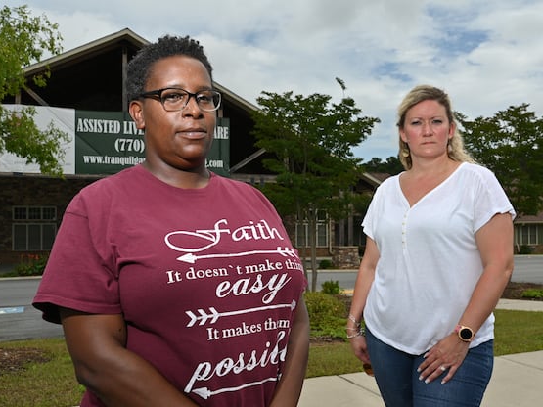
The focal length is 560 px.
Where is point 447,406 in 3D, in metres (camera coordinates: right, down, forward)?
(0.69, 0.80, 2.21)

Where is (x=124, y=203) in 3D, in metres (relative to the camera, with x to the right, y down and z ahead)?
(-0.39, 0.00, 1.50)

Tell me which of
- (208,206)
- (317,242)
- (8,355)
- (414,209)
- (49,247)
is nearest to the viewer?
(208,206)

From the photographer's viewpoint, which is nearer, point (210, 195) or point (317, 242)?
point (210, 195)

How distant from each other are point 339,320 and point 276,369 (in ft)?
23.1

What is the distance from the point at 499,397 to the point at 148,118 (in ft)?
13.4

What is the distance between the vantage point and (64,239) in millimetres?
1418

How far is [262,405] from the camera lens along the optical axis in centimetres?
158

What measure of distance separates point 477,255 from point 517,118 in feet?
51.3

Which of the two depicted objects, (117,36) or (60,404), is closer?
(60,404)

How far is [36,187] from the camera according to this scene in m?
23.5

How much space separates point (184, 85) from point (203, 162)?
235 millimetres

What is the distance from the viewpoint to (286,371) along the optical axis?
1687mm

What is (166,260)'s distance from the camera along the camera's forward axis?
1.42 metres

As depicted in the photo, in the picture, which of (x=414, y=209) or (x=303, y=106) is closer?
(x=414, y=209)

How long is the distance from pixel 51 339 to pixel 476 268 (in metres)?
7.26

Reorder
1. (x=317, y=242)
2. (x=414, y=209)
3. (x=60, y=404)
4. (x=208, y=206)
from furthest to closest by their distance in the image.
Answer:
1. (x=317, y=242)
2. (x=60, y=404)
3. (x=414, y=209)
4. (x=208, y=206)

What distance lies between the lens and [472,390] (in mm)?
2223

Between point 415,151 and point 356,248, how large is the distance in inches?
953

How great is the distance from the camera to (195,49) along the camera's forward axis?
1.71m

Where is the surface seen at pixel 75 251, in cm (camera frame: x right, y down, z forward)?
(-48, 12, 139)

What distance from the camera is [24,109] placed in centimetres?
745

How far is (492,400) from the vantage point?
448 centimetres
